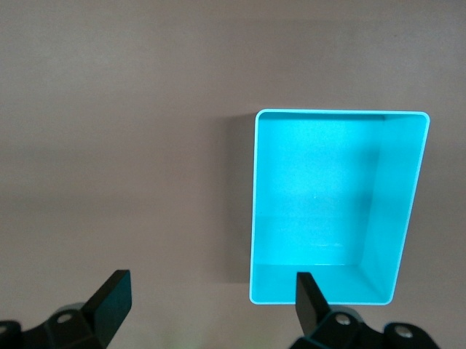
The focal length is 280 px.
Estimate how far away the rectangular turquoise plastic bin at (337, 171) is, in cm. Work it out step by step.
True size: about 32.3 cm
Edges: (336, 303), (342, 111)
Size in the image = sqrt((342 - 336)^2 + (303 - 111)^2) = 192 px
Depth = focal length * true size / size in the image = 280 * 32.3 / 192 = 47.1 cm
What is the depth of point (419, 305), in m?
0.582
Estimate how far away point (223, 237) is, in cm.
54.2
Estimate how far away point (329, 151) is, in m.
0.494
